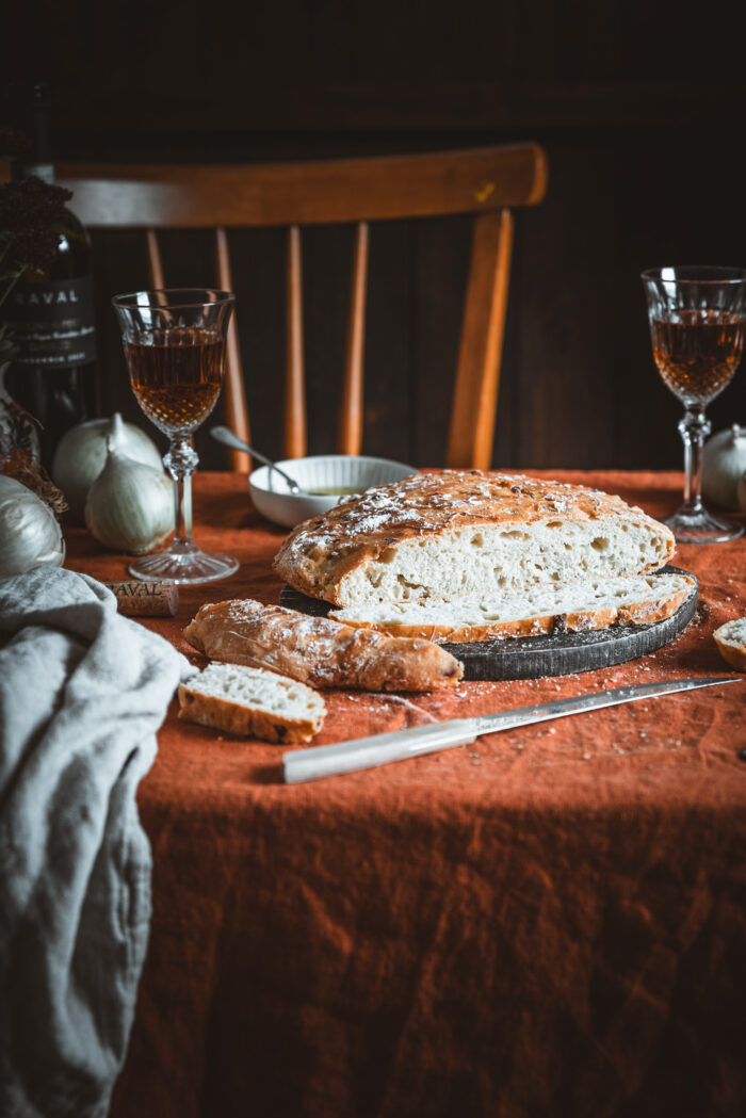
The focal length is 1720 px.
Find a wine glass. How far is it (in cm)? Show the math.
Location: (177, 404)
Edges: (173, 290), (185, 580)
Apparent size = sqrt((185 - 173)^2 + (580 - 290)^2) = 290 px
Actual size: about 20.1 cm
Distance from the camera = focal length * actual size / apparent size = 1720 * 20.1 / 290 = 119.2 cm
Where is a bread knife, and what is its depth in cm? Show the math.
Location: (464, 729)
Edges: (286, 770), (739, 679)
Apparent size = sqrt((739 - 286)^2 + (770 - 679)^2) = 462 px
Actual size: about 24.7 cm
Distance from the camera = focal length * actual size / apparent size = 1720 * 24.7 / 462 = 92.0 cm
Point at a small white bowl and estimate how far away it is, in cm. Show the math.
Location: (318, 479)
Edges: (253, 499), (411, 468)
Apparent size = sqrt((411 - 253)^2 + (499 - 468)^2) = 161 px
Actual size: about 12.9 cm
Distance from the camera = focal length * actual size / apparent size = 1720 * 12.9 / 161 = 137.8 cm
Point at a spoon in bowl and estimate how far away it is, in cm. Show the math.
Location: (255, 454)
Edges: (210, 427), (304, 492)
Apparent size = sqrt((304 - 210)^2 + (492 - 427)^2) = 114 px
Actual size: about 9.2 cm
Distance from the camera = focal length * actual size / apparent size = 1720 * 9.2 / 114 = 138.8 cm
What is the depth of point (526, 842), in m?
0.88
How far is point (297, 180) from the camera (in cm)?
170.7
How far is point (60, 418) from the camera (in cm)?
134.6
